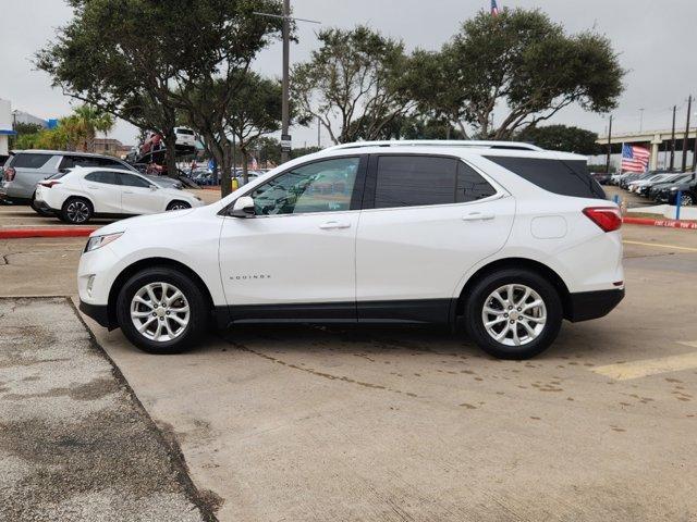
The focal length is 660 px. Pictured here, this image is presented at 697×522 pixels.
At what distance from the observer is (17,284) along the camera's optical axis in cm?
858

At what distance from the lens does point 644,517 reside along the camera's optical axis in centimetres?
292

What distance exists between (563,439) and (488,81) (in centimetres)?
3004

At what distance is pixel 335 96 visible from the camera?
3616 centimetres

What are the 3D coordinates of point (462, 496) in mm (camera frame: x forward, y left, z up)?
(3098, -536, -1111)

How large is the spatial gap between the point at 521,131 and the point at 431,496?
4109cm

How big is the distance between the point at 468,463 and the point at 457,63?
3002 cm

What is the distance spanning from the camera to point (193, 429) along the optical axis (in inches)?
153

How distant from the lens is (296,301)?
17.5 ft

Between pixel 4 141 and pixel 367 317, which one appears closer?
pixel 367 317

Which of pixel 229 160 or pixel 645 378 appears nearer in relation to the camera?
pixel 645 378

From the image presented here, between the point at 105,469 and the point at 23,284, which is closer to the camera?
the point at 105,469

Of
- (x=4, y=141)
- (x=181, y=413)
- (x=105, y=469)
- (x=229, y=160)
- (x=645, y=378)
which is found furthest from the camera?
(x=4, y=141)

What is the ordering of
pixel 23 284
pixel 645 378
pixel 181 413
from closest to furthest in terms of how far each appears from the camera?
pixel 181 413 → pixel 645 378 → pixel 23 284

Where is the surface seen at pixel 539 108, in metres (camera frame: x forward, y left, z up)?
(31.75, -9.23, 7.39)

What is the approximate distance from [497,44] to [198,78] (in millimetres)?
13664

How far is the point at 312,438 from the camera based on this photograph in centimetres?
375

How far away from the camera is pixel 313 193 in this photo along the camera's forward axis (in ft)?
17.9

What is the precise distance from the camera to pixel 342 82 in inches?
1401

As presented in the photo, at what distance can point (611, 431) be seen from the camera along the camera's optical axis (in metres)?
3.88

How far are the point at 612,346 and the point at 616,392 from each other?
4.45 ft

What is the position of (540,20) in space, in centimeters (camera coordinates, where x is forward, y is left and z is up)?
(2950, -863, 1083)

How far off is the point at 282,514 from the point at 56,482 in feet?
3.79
